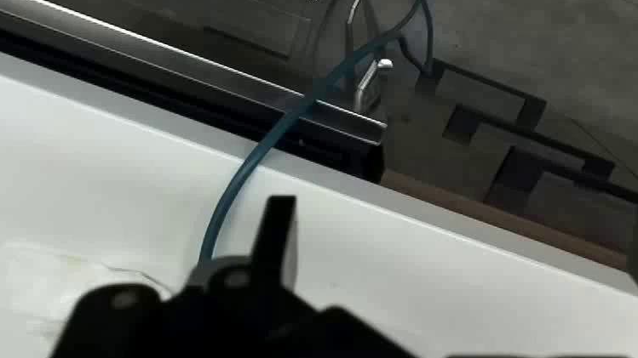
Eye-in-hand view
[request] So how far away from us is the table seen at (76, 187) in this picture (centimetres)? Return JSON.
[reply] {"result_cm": 43.3}
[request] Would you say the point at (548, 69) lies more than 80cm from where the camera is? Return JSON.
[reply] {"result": true}
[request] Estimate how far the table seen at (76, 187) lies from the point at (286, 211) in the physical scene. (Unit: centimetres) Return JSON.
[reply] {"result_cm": 32.7}
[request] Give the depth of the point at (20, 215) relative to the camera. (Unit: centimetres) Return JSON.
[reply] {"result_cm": 44.3}
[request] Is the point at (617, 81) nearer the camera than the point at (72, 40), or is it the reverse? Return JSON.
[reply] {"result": "point at (72, 40)"}
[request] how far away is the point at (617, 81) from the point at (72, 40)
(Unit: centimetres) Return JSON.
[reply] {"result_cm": 125.2}
